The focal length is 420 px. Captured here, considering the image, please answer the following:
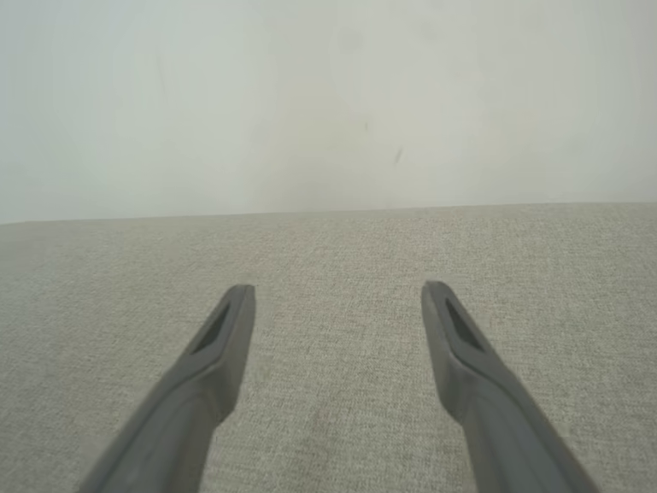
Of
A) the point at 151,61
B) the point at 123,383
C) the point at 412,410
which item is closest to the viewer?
the point at 412,410

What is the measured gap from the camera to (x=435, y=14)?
1.347 ft

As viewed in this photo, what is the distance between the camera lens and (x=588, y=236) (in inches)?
9.69

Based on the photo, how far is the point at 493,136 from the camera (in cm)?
44.1

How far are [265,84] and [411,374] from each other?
0.413 meters

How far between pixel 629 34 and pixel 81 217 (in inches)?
28.57

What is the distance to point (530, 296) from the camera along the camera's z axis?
0.198 metres

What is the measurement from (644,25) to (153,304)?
0.461 m

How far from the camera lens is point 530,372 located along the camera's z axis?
15.6 centimetres

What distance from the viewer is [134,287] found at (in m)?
0.269

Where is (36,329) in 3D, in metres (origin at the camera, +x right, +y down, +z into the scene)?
(-0.167, 0.048, 0.243)

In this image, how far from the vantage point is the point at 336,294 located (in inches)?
8.96

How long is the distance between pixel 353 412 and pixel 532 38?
1.300 feet

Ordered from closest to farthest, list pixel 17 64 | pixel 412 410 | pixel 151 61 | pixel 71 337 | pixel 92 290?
1. pixel 412 410
2. pixel 71 337
3. pixel 92 290
4. pixel 151 61
5. pixel 17 64

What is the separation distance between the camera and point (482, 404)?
0.072 meters

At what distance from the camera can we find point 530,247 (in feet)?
0.797

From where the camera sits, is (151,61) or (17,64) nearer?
(151,61)

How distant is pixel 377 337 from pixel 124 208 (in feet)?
1.812

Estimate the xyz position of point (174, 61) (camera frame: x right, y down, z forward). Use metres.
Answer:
(-0.175, -0.212, 0.509)

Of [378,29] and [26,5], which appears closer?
[378,29]

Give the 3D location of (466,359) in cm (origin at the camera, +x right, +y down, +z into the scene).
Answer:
(2.8, 2.2, 8.0)

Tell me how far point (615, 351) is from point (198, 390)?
0.533 ft
